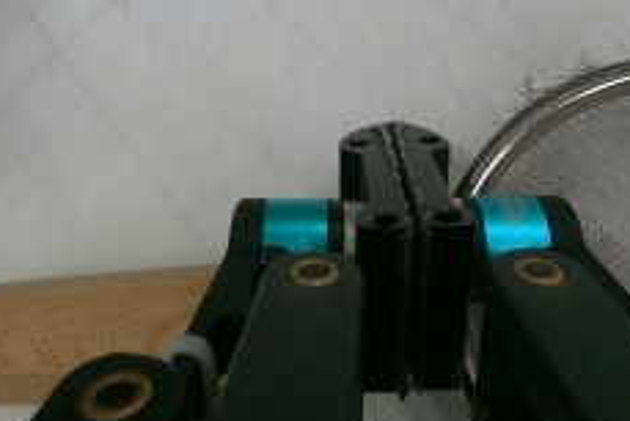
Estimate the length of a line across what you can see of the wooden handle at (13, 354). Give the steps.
Physical size ≈ 2.1 cm
Edges: (5, 284), (19, 401)
Apparent size = √((19 − 5)² + (401 − 284)²) = 118 px
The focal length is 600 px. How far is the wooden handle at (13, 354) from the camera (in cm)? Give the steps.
Depth = focal length × physical size ÷ apparent size = 600 × 2.1 ÷ 118 = 10.7 cm
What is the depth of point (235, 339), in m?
0.069
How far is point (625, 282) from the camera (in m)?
0.095
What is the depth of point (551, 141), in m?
0.094
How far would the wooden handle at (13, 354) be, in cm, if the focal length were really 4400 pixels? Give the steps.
Depth = focal length × physical size ÷ apparent size = 4400 × 2.1 ÷ 118 = 78.3 cm
